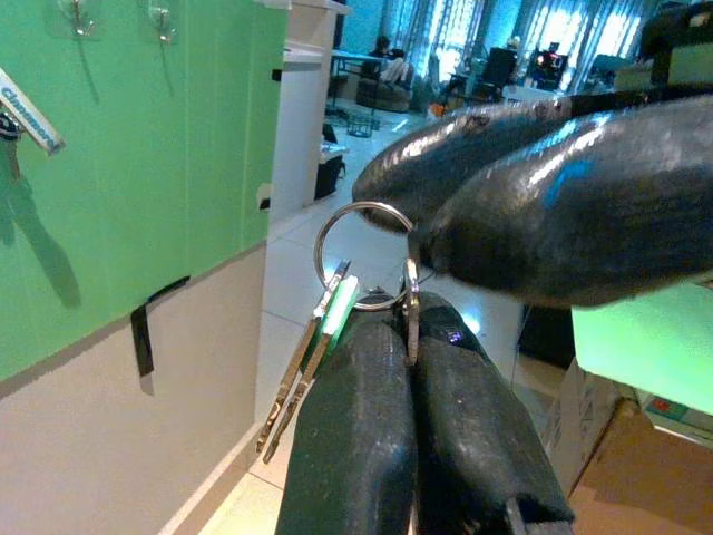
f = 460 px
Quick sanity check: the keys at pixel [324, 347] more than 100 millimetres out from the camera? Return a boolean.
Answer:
false
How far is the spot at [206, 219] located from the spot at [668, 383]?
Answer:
611 millimetres
